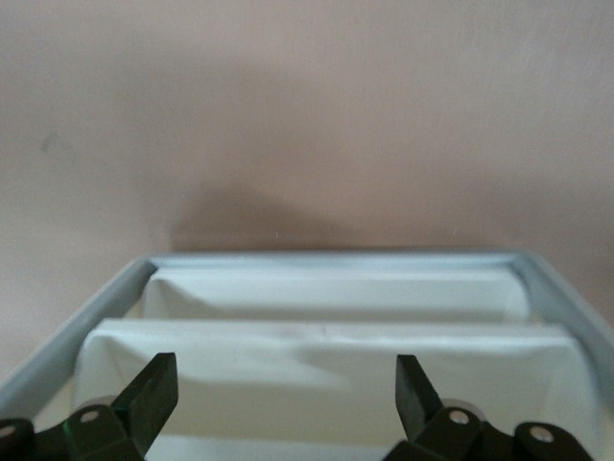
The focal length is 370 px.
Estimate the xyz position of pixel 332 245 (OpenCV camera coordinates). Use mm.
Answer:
(16, 8, 272)

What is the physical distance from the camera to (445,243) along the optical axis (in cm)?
25.8

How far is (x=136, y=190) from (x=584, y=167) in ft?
0.984

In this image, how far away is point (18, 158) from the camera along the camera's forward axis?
277 millimetres

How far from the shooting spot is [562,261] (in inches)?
9.92

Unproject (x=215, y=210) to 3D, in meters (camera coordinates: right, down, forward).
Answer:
(-0.069, -0.017, 0.272)

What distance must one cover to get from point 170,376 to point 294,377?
7.4cm

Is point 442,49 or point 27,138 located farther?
point 27,138

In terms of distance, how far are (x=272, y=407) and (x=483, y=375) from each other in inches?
4.43

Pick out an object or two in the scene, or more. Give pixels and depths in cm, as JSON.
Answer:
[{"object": "white drawer", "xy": [326, 338], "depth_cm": 18.8}]

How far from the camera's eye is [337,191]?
25.3 centimetres

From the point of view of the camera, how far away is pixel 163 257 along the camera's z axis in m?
0.279

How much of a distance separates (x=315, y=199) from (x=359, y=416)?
0.138 metres

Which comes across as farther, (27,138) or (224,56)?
(27,138)

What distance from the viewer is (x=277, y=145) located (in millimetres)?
245

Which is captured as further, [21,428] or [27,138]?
[27,138]

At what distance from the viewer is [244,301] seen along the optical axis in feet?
0.889

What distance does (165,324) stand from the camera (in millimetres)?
207
